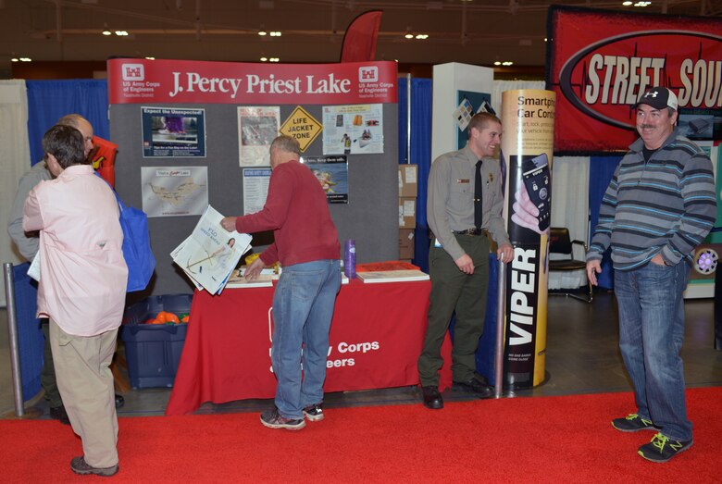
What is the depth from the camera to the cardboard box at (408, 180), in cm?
580.1
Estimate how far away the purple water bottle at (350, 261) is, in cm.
384.4
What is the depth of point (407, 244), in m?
5.86
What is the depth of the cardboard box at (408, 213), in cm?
578.9
